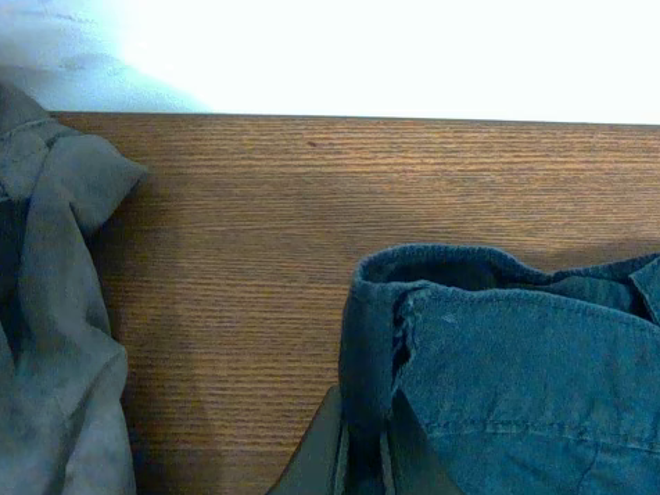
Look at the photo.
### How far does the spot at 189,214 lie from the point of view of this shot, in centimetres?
Approx. 20.5 centimetres.

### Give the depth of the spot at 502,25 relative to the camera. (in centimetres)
Approx. 16.6 centimetres.

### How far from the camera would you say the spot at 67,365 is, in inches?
Approx. 6.2 inches.

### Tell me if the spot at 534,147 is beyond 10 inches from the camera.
No.

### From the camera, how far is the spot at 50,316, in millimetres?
Approx. 156 millimetres.

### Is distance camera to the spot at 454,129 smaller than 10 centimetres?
No.

